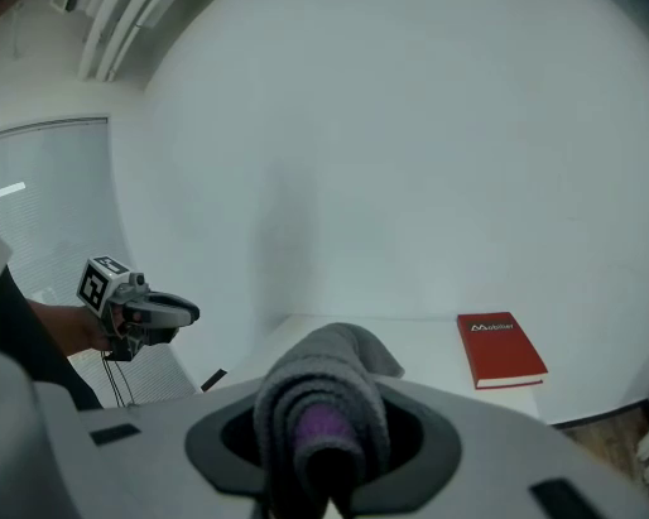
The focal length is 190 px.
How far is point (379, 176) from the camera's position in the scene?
1.680 feet

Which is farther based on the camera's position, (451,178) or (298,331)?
(298,331)

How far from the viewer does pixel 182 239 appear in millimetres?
993

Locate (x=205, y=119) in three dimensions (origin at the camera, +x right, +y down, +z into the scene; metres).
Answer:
(-0.552, -0.669, 0.710)

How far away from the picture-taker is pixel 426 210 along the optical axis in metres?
0.482

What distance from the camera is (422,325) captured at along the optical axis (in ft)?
1.753

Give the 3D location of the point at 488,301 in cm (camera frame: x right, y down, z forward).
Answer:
(48.8, 11.4, 45.4)

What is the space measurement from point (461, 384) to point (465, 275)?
300mm

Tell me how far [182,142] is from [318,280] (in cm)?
103.8

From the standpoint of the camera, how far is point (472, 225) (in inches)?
17.14

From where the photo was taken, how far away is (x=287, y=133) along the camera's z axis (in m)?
0.586

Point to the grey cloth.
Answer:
(322, 408)

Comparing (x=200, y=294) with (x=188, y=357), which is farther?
(x=188, y=357)

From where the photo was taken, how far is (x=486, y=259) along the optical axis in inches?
17.14

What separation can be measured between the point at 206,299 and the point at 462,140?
1340 millimetres

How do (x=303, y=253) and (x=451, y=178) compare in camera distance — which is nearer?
(x=451, y=178)

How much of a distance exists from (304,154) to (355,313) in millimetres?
570

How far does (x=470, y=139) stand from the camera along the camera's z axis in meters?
0.380
